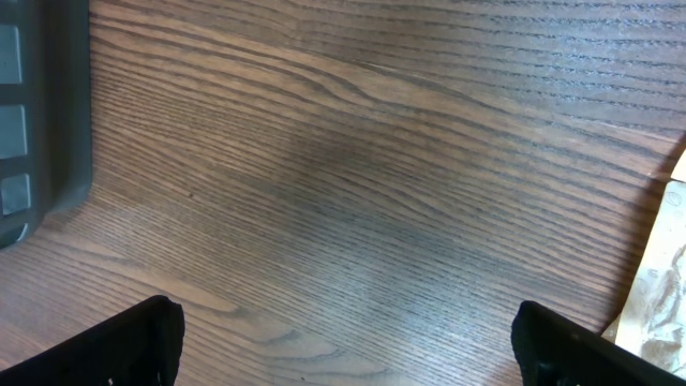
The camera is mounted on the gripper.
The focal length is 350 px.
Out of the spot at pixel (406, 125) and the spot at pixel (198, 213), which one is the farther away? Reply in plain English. The spot at pixel (198, 213), by depth.
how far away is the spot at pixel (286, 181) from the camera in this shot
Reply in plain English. 194 mm from the camera.
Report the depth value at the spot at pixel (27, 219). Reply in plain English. It's 201 mm away.
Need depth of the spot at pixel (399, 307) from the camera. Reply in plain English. Roughly 195 mm from the viewpoint.
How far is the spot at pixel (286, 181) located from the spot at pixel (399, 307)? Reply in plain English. Around 94 mm, point to point.
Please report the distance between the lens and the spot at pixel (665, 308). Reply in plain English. Estimated at 154 mm.
